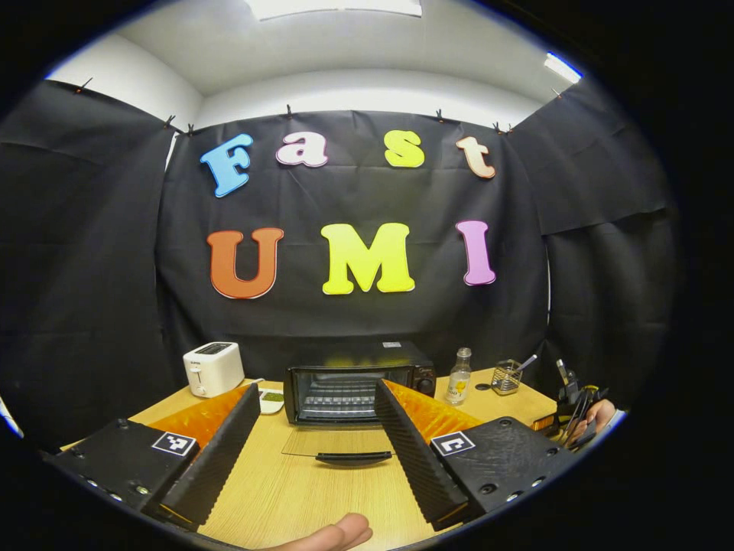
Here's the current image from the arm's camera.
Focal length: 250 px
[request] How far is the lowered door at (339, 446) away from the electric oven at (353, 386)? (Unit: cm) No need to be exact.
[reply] About 25 cm apart.
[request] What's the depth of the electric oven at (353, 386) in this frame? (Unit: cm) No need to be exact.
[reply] Looks like 64 cm.
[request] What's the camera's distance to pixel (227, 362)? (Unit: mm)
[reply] About 598 mm from the camera.
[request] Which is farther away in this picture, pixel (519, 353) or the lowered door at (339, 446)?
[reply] Pixel (519, 353) is farther.
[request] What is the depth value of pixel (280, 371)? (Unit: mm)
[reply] Estimated at 787 mm.
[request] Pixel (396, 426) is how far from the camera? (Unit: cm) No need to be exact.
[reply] It's 10 cm away.
